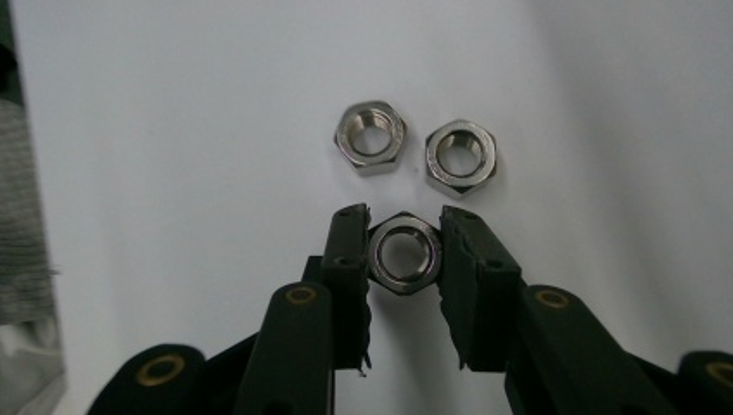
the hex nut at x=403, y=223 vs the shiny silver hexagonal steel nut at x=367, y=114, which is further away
The shiny silver hexagonal steel nut
